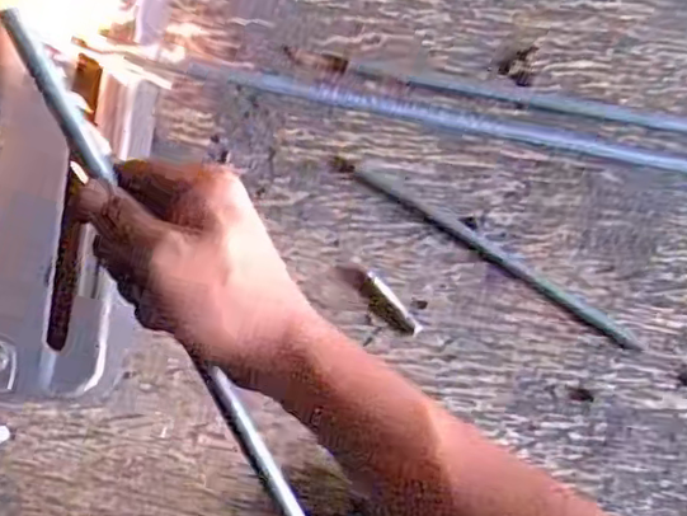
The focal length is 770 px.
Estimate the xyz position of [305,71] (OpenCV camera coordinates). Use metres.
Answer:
(-0.031, -0.146, 0.619)

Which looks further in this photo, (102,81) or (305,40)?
(305,40)

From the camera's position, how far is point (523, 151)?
0.64m

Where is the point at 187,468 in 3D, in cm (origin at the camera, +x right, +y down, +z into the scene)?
(-11.7, 15.7, 56.3)

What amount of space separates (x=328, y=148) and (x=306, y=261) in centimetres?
9.2

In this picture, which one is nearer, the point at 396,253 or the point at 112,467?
the point at 112,467

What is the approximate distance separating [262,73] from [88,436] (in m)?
0.31

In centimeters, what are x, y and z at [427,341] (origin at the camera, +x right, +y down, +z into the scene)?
(6.6, 6.6, 60.6)

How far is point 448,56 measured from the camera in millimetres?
642

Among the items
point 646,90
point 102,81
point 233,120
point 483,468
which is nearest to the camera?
point 483,468

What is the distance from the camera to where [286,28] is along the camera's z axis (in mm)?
625

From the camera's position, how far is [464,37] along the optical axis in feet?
2.12

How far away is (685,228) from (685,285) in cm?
4.8

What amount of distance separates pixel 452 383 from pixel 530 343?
0.07 meters

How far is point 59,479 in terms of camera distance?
21.43 inches

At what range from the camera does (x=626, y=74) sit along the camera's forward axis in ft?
2.20

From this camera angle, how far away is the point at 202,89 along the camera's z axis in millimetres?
605

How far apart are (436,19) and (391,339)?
264 millimetres

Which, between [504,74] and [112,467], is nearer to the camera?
[112,467]

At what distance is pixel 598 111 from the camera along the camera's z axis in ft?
2.19

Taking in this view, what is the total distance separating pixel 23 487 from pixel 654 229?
537 mm

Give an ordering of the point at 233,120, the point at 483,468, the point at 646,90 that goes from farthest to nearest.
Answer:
the point at 646,90, the point at 233,120, the point at 483,468

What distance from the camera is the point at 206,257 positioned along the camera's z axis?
0.30m
